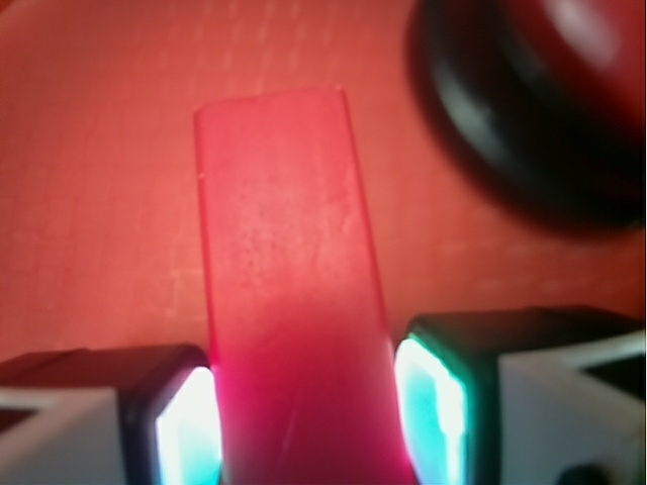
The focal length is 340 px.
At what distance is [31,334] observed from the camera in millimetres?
86

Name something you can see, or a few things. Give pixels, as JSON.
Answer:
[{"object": "red button", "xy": [552, 92]}, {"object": "small red block", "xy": [288, 294]}]
